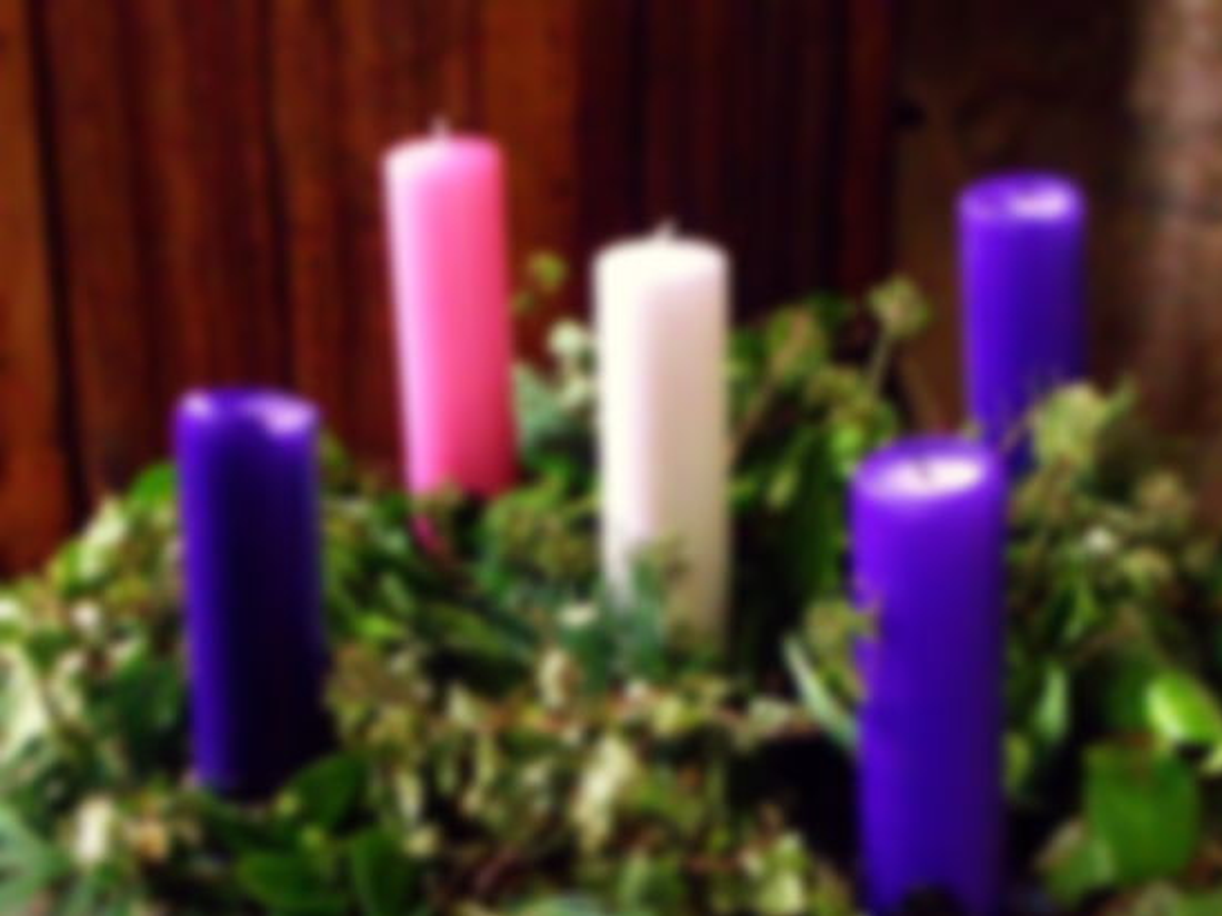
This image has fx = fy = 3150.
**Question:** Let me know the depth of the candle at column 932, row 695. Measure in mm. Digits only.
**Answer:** 1144

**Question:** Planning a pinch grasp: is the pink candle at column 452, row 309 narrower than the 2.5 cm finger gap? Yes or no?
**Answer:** no

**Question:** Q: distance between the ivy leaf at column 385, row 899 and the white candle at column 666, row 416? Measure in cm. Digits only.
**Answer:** 22.3

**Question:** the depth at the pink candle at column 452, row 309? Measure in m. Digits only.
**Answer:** 1.333

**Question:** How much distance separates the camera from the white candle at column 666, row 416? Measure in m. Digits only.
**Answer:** 1.230

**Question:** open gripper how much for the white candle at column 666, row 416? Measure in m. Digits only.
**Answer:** 0.049

